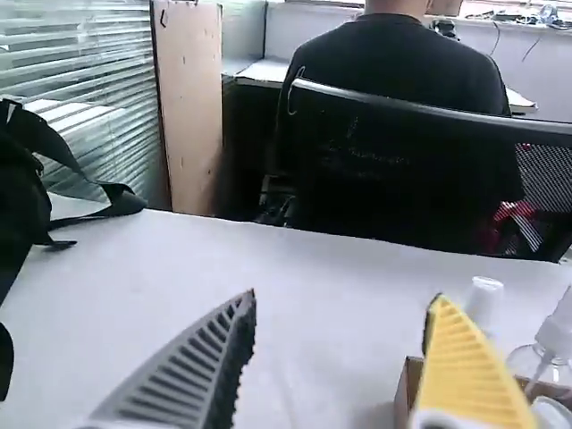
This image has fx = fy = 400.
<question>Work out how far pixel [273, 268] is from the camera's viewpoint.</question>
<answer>465 millimetres</answer>
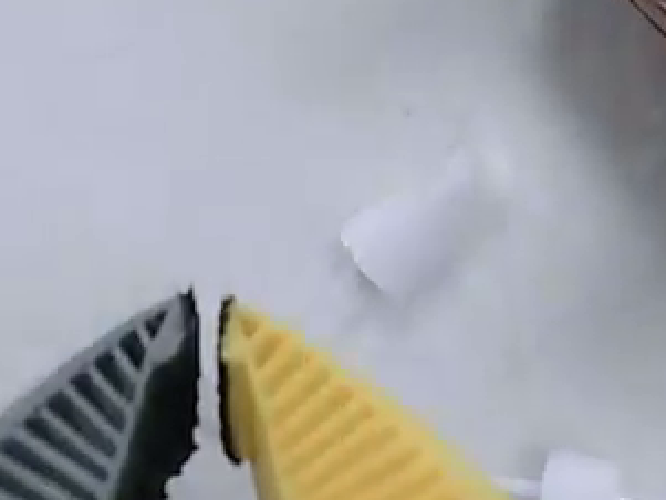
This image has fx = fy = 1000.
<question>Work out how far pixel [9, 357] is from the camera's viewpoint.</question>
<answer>372 millimetres</answer>
